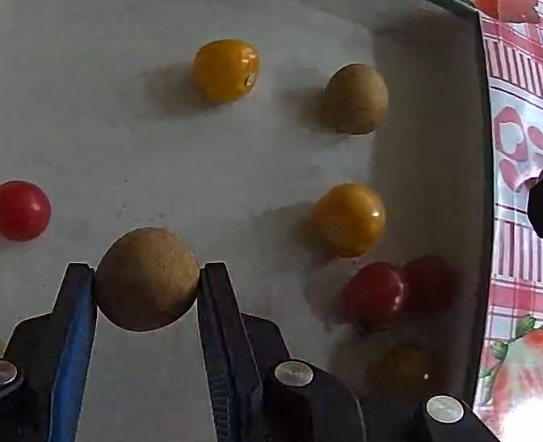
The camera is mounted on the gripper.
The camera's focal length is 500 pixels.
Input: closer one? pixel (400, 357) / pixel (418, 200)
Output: pixel (400, 357)
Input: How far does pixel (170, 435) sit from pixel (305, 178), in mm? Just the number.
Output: 103
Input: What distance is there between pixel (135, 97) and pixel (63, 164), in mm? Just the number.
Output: 38
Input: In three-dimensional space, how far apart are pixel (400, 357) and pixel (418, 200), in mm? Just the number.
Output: 65
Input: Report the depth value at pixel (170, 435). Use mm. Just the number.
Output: 150
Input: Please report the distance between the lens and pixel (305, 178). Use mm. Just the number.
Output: 187
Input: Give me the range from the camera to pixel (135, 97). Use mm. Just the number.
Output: 177
